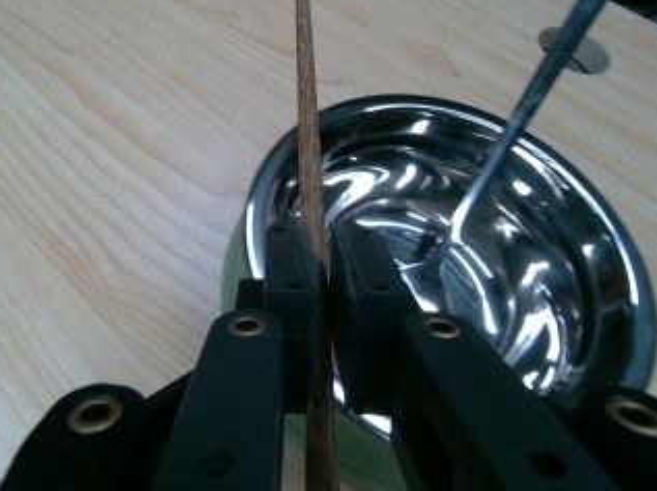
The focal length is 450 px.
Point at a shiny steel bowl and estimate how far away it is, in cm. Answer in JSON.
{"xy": [541, 278], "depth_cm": 17.3}
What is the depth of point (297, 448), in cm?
15.8
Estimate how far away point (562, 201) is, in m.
0.17
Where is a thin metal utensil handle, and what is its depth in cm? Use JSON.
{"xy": [527, 106], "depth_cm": 17.5}
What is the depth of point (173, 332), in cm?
17.5
